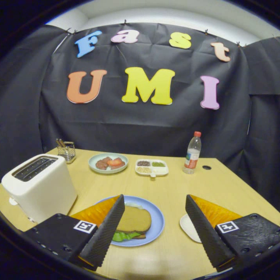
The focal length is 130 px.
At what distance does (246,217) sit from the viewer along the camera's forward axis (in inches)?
1.92

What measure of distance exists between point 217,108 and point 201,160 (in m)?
0.49

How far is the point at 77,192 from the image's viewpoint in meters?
0.38

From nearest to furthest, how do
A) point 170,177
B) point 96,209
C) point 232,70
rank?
point 96,209, point 170,177, point 232,70

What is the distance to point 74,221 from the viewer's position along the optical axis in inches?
2.59

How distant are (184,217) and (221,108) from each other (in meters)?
0.93

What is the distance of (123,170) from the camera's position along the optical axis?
0.59 metres

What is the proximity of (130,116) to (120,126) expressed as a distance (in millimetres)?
105

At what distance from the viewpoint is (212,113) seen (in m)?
0.84

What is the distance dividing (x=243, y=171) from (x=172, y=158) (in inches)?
27.68

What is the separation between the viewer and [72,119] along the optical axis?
2.833 feet

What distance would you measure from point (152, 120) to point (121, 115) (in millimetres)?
221

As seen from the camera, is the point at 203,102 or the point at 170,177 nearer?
the point at 170,177

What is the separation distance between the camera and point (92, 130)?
0.89 m

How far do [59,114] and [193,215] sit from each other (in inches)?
42.70

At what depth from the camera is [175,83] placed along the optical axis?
80.9cm

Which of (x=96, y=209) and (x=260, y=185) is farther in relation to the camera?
(x=260, y=185)

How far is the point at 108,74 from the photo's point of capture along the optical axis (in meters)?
0.81

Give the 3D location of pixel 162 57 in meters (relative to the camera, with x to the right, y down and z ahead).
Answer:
(0.135, -0.741, 0.757)

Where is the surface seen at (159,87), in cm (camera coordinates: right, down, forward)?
(12.5, -43.5, 82.6)

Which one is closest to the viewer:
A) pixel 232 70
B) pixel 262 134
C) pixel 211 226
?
pixel 211 226

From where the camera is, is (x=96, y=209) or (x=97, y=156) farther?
(x=97, y=156)

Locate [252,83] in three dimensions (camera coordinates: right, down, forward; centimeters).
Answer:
(94.0, -59.5, 63.0)
